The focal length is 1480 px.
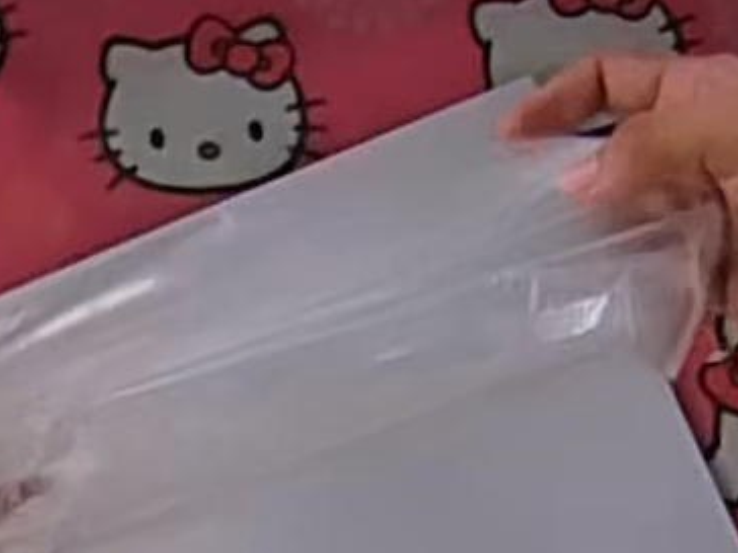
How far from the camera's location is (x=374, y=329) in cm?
42.5

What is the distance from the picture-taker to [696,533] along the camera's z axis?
0.56 m

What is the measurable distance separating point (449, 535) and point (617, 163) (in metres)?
0.22

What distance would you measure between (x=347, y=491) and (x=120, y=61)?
0.19 meters

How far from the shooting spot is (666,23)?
0.59 metres

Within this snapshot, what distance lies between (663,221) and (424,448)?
0.20m

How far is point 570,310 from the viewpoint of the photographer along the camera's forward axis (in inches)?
16.21

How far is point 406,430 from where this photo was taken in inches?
23.37

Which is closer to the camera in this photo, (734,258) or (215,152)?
(734,258)

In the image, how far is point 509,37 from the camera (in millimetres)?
587

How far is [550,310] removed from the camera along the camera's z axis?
0.41 meters

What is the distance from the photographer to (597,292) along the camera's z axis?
41.2 cm

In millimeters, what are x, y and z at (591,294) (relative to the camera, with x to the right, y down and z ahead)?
(62, 5, 411)

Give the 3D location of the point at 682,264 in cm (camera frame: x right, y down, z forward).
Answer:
(9.1, -0.4, 42.5)

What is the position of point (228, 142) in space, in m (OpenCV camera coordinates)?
(-0.056, -0.053, 0.591)

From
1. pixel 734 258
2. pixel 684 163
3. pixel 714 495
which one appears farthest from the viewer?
pixel 714 495

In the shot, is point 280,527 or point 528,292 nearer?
point 528,292

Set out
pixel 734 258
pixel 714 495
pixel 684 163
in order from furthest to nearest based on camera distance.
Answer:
1. pixel 714 495
2. pixel 734 258
3. pixel 684 163

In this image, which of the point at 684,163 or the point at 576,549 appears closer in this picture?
the point at 684,163

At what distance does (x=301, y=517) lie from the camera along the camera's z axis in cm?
59.6

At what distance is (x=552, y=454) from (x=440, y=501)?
1.94 inches
